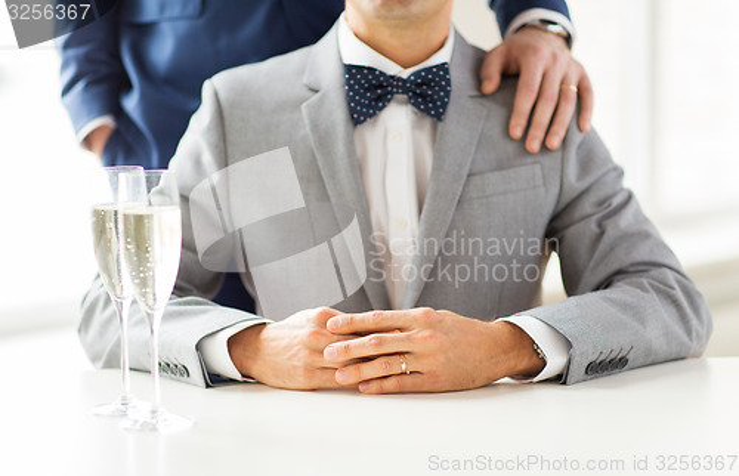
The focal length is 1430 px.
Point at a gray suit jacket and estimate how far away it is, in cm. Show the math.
Pixel: (457, 206)
Endpoints: (178, 179), (696, 290)
Span in pixels = √((696 - 178)² + (290 - 179)²) = 530 px
Actual span ≈ 59.5 cm
Distance = focal length × actual span / span in pixels = 1430 × 59.5 / 530 = 160.5 cm
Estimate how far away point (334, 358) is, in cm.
132.1
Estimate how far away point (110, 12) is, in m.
1.84
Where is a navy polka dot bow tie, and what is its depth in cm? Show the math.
Pixel: (387, 86)
Endpoints: (346, 92), (451, 89)
Span in pixels = √((451 - 346)² + (92 - 89)²) = 105 px
Actual span ≈ 11.7 cm
Distance = focal length × actual span / span in pixels = 1430 × 11.7 / 105 = 159.3 cm
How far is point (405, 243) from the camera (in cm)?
161.3
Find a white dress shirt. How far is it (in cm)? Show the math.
Pixel: (395, 197)
Endpoints: (342, 17), (398, 306)
Span in pixels = √((398 - 342)² + (306 - 17)²) = 294 px
Actual span ≈ 33.4 cm
Distance = focal length × actual span / span in pixels = 1430 × 33.4 / 294 = 162.5 cm
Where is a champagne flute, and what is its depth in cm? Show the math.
Pixel: (155, 277)
Endpoints: (152, 170), (155, 430)
Span in pixels = √((155 - 152)² + (430 - 170)²) = 260 px
Actual span ≈ 21.3 cm
Distance = focal length × actual span / span in pixels = 1430 × 21.3 / 260 = 117.2 cm
